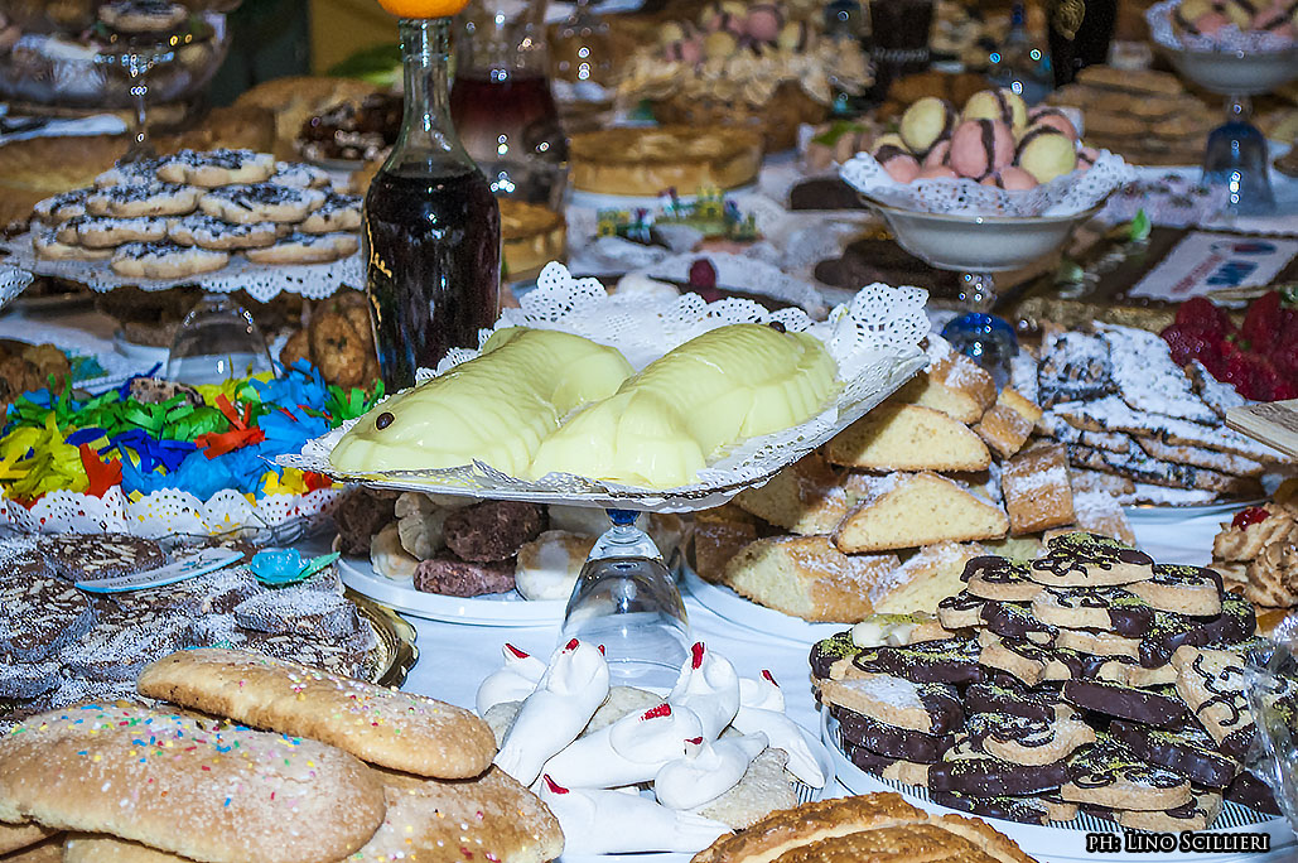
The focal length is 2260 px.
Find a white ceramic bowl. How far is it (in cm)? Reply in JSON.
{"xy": [978, 237], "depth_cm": 176.1}
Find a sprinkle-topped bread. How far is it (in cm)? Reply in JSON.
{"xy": [327, 712], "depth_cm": 110.9}
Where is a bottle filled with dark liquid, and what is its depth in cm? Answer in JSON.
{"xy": [430, 226], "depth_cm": 156.5}
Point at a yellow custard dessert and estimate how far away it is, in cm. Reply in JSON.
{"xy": [695, 406], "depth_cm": 132.4}
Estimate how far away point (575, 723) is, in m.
1.207
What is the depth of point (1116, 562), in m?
1.301
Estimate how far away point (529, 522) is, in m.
1.438
